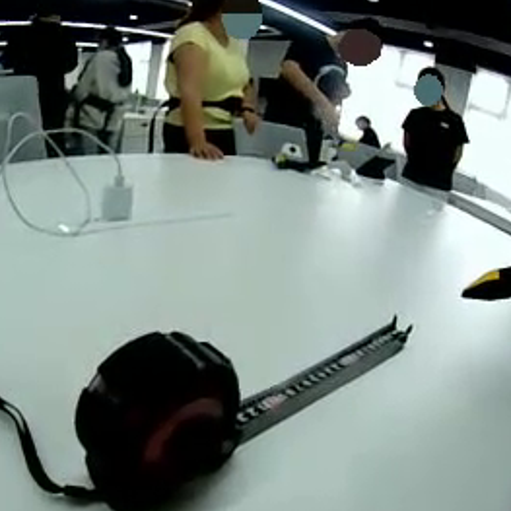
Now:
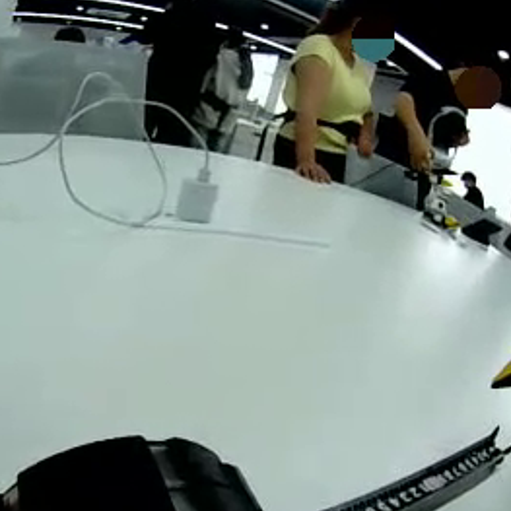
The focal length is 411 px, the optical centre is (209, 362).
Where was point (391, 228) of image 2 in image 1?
[290, 185]
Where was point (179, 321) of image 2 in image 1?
[134, 295]
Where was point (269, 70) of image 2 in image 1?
[144, 58]
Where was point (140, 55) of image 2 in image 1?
[27, 78]
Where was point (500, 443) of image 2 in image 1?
[400, 327]
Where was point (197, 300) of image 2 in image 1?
[141, 278]
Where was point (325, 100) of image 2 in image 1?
[205, 81]
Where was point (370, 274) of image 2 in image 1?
[273, 229]
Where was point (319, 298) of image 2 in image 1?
[234, 256]
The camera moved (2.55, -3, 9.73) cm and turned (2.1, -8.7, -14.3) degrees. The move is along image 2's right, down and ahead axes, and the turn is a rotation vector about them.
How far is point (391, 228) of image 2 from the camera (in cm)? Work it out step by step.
In image 1: (290, 185)
Lens distortion: too large to triangulate
Estimated depth ≈ 90.5 cm
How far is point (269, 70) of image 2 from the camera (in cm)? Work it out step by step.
In image 1: (144, 58)
Lens distortion: too large to triangulate
Estimated depth ≈ 490.7 cm
